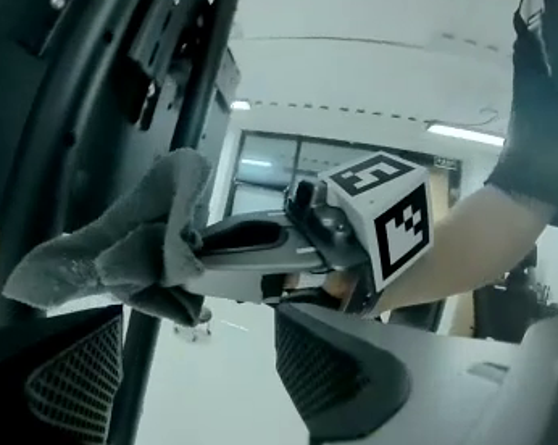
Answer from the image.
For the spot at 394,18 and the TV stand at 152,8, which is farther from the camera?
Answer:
That would be the spot at 394,18.
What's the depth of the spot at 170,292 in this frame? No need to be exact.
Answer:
I'd say 16 cm.
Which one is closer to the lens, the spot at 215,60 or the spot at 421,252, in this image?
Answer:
The spot at 421,252 is nearer the lens.
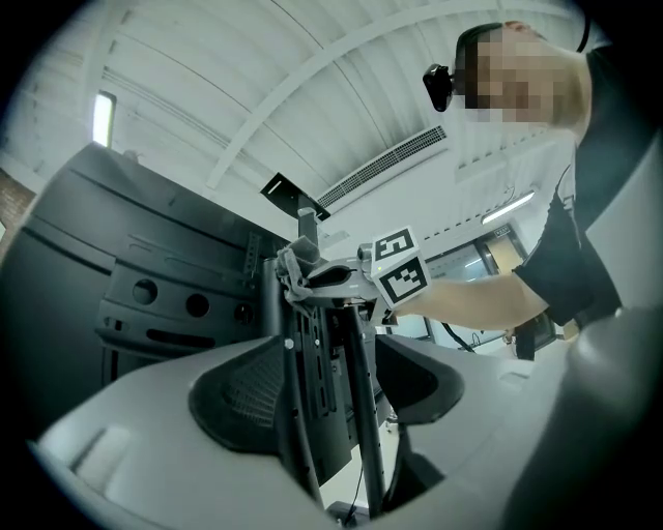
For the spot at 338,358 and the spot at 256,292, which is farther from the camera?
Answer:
That would be the spot at 338,358.
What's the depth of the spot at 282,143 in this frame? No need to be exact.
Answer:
I'd say 120 cm.
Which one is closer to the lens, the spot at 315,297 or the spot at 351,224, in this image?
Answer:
The spot at 315,297 is nearer the lens.
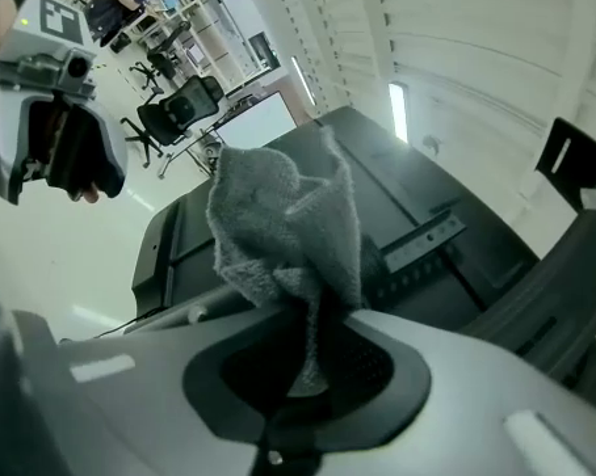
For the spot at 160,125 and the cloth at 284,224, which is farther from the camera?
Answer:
That would be the spot at 160,125.
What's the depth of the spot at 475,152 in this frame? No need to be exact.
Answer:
I'd say 122 cm.
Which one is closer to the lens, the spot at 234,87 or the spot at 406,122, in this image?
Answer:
The spot at 406,122 is nearer the lens.
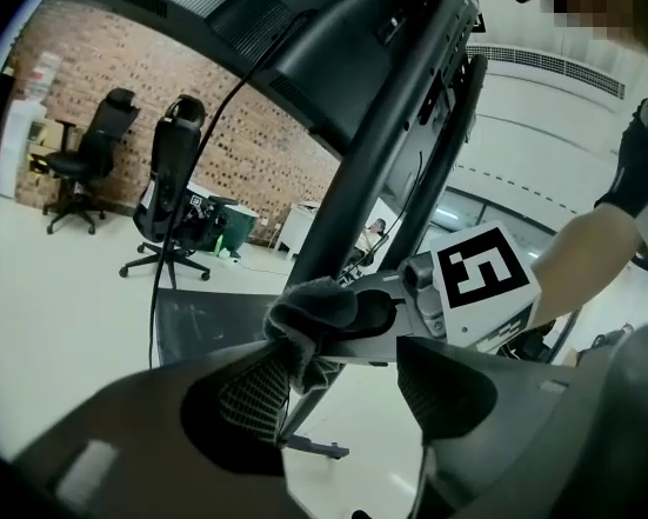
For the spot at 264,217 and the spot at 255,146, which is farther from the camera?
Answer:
That would be the spot at 264,217.
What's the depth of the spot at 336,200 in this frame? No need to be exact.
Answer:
I'd say 17 cm.
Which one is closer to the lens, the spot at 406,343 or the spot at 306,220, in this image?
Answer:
The spot at 406,343 is nearer the lens.
